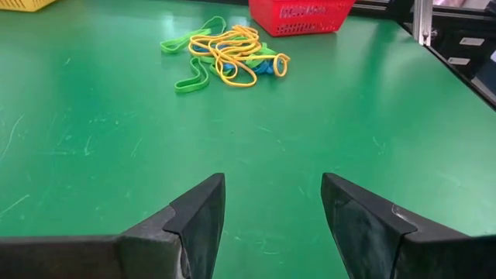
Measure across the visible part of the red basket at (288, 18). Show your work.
Actual size ≈ 14.7 cm
Edges: (253, 18), (345, 18)
Apparent size = 345 - 253 = 92 px
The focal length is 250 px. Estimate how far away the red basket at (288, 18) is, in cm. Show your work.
Depth = focal length * actual size / apparent size = 250 * 14.7 / 92 = 39.9 cm
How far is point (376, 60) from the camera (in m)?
0.355
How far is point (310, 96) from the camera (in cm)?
27.5
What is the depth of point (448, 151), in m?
0.229
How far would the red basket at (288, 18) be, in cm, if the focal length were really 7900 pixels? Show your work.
Depth = focal length * actual size / apparent size = 7900 * 14.7 / 92 = 1262.3 cm
